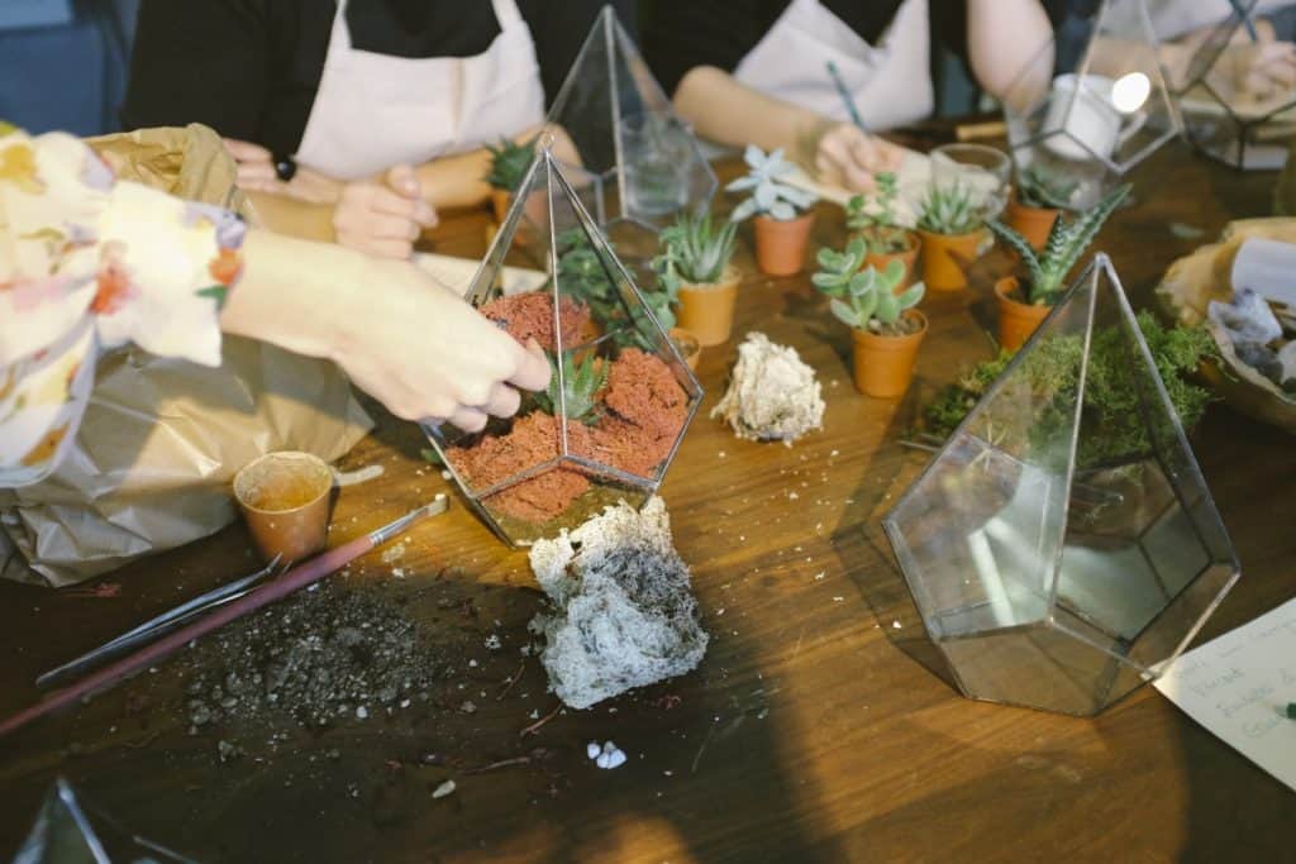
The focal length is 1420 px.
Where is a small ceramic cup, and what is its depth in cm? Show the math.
Position in the image: (285, 502)
Opposite edges: (279, 452), (294, 559)
Span in pixels = √((294 - 279)² + (559 - 452)²) = 108 px
Physical span ≈ 6.0 cm
Distance = focal length · physical span / span in pixels = 1420 · 6.0 / 108 = 78.9 cm
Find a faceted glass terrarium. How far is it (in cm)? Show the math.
Position in the image: (1066, 520)
Opposite edges: (1034, 706), (1104, 256)
Span in pixels = √((1104 - 1034)² + (706 - 256)²) = 455 px
Physical span ≈ 23.1 cm
Distance = focal length · physical span / span in pixels = 1420 · 23.1 / 455 = 72.1 cm
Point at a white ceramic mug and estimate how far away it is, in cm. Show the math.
Position in the image: (1086, 118)
Opposite edges: (1048, 103), (1132, 135)
Span in pixels = √((1132 - 1048)² + (135 - 103)²) = 90 px
Physical span ≈ 7.0 cm
Distance = focal length · physical span / span in pixels = 1420 · 7.0 / 90 = 110.4 cm
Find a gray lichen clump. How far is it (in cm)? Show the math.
Position in the image: (615, 606)
Opposite edges: (605, 697), (627, 505)
Span in pixels = √((627 - 605)² + (697 - 505)²) = 193 px
Physical span ≈ 9.9 cm
Distance = focal length · physical span / span in pixels = 1420 · 9.9 / 193 = 72.8 cm
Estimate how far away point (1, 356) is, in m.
0.600
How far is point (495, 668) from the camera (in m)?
0.727
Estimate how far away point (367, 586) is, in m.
0.772
